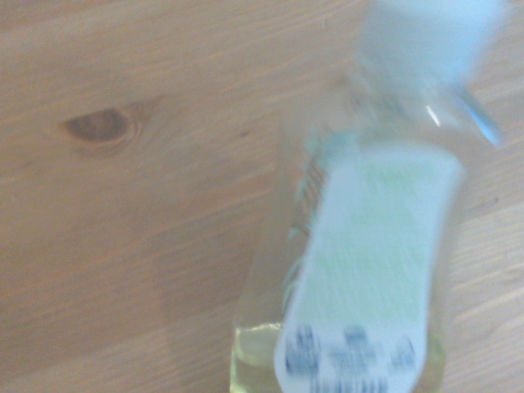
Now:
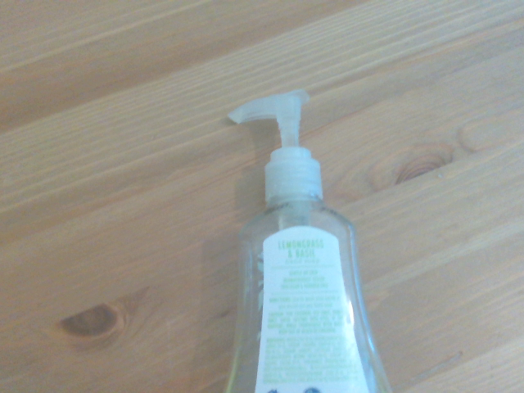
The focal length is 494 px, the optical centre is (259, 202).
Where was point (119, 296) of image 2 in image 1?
[131, 104]
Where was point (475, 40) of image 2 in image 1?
out of view
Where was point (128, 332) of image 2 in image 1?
[139, 142]
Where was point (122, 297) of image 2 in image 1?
[134, 105]
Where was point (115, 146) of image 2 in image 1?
out of view
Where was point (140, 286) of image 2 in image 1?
[154, 95]
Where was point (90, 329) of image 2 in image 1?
[97, 134]
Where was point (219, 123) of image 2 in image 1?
out of view
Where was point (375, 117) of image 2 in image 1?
out of view
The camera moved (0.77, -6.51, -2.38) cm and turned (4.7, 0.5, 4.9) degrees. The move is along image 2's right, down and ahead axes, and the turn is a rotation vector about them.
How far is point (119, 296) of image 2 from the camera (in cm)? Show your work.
Match in image 1: (131, 104)
Lens distortion: small
Corrected for the turn = (131, 104) rotated by (-4.7, -0.5, -4.9) degrees = (122, 157)
Shift in y = 157 - 296 = -139 px
Pixels from centre = 157 - 202 = -45 px
Depth = (focal length * move down - pixels from centre * move ahead) / shift = (494 * (-6.51) - (-45) * (-2.38)) / (-139) = (-3215.94 - 107.1) / (-139) = -3323.04 / (-139) = 23.9 cm
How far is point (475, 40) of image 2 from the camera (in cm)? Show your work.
Match in image 1: out of view, so can't triangulate
Estimated depth ~ 28.3 cm
